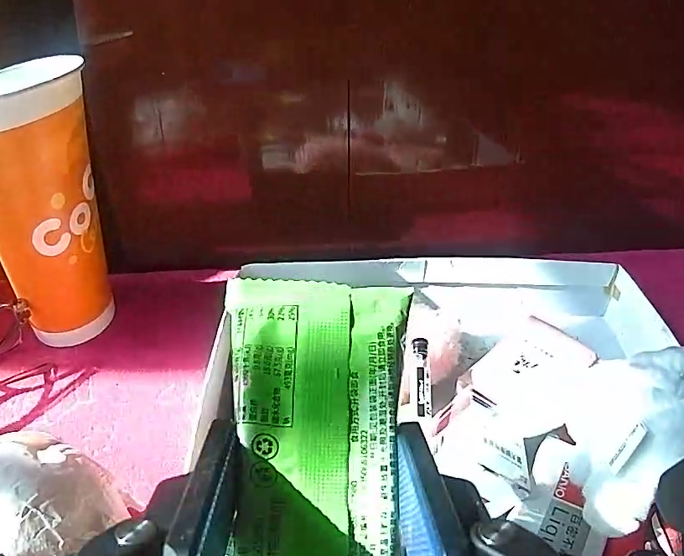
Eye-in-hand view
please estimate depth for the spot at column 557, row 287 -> That's 31.3 cm.
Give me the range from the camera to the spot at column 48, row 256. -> 25.3 cm, roughly.
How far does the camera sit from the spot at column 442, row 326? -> The camera is 25.5 cm from the spot at column 442, row 326.
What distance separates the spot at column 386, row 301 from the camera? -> I'd say 12.7 cm.
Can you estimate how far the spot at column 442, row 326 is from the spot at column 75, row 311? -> About 21.4 cm.
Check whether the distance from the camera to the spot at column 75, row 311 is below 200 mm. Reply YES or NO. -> NO
